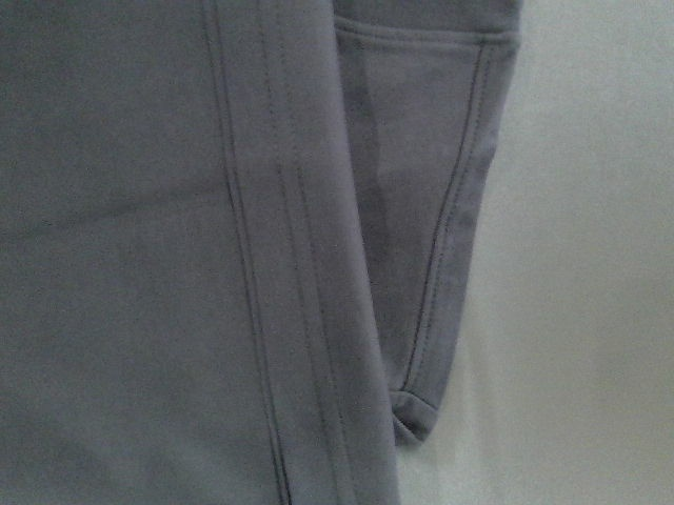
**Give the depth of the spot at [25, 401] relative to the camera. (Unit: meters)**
0.157 meters, roughly.

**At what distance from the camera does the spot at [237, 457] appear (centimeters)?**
That's 16.4 centimeters.

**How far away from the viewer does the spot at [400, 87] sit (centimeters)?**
Close to 16.9 centimeters.

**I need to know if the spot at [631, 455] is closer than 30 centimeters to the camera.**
yes

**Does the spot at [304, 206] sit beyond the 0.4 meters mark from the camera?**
no

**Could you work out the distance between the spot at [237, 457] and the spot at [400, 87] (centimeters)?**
Estimated: 13.8 centimeters.

